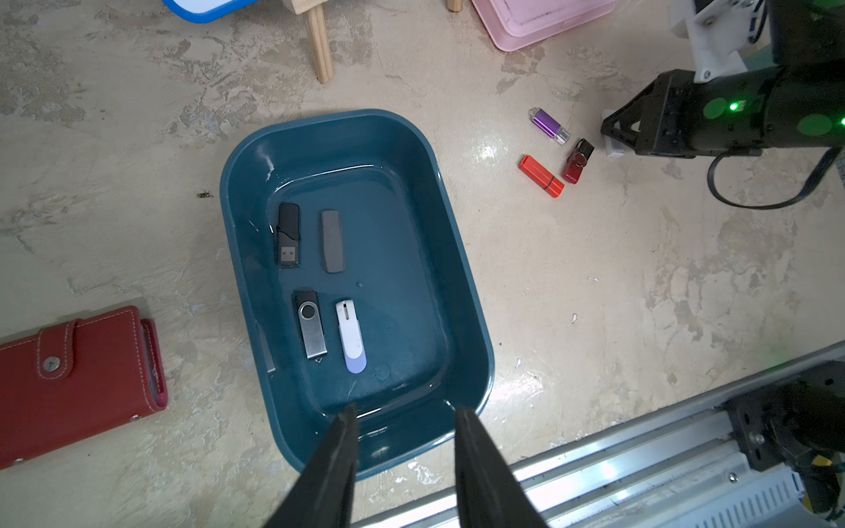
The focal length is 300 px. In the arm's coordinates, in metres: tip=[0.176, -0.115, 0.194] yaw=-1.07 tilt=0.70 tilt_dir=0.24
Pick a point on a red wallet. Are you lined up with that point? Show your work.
Red wallet: pixel (83, 372)
Spot straight below the gripper: (368, 357)
Gap right in the image ≈ -0.203 m
Gap up in the image ≈ -0.005 m
Image right, in the arm's axes = (cos(yaw), sin(yaw)) = (cos(-1.07), sin(-1.07)) = (0.480, -0.877)
Image up, in the arm's axes = (-sin(yaw), cos(yaw)) = (0.877, 0.480)
Move = gap right × image right + gap up × image up = -0.203 × (0.480, -0.877) + (-0.005) × (0.877, 0.480) = (-0.102, 0.176) m
Target = tip + move = (0.176, -0.115) + (-0.102, 0.176) = (0.074, 0.061) m
Length of the move = √((-0.102)² + 0.176²) = 0.203 m
Lined up (within 0.02 m)? 0.203 ≥ 0.02, so no
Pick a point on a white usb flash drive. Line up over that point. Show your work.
White usb flash drive: pixel (347, 320)
Spot straight below the gripper: (368, 357)
Gap right in the image ≈ -0.019 m
Gap up in the image ≈ 0.031 m
Image right, in the arm's axes = (cos(yaw), sin(yaw)) = (cos(-1.07), sin(-1.07)) = (0.480, -0.877)
Image up, in the arm's axes = (-sin(yaw), cos(yaw)) = (0.877, 0.480)
Move = gap right × image right + gap up × image up = -0.019 × (0.480, -0.877) + 0.031 × (0.877, 0.480) = (0.018, 0.032) m
Target = tip + move = (0.176, -0.115) + (0.018, 0.032) = (0.194, -0.083) m
Length of the move = √(0.018² + 0.032²) = 0.037 m
Lined up before the move (within 0.02 m)? 0.037 ≥ 0.02, so no
